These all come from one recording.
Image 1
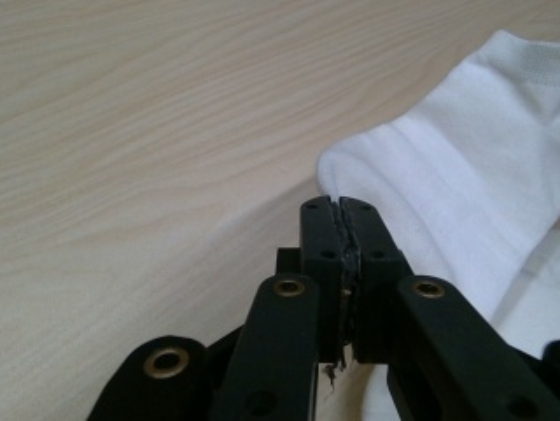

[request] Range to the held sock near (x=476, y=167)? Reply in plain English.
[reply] Looks like 144 millimetres.
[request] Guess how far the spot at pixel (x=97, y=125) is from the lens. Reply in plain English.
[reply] Close to 209 millimetres.
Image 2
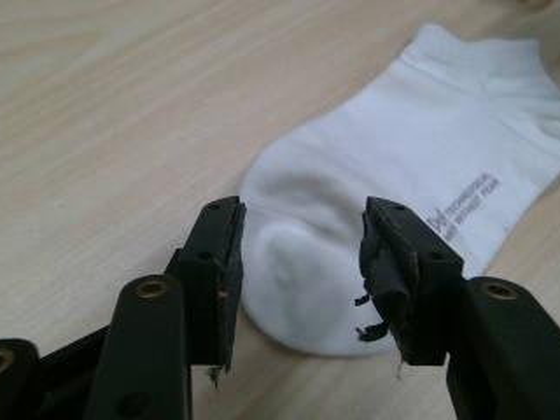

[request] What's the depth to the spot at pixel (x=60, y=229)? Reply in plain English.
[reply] Around 123 millimetres.
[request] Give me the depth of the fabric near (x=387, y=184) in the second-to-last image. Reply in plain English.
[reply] Close to 115 millimetres.
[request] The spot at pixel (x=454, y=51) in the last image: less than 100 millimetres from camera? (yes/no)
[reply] No
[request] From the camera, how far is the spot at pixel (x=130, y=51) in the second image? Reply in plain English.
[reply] The camera is 163 millimetres from the spot at pixel (x=130, y=51) in the second image.
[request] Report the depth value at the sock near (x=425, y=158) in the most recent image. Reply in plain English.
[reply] 154 millimetres from the camera.
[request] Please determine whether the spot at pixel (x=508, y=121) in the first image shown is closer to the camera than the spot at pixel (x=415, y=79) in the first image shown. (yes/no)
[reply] Yes
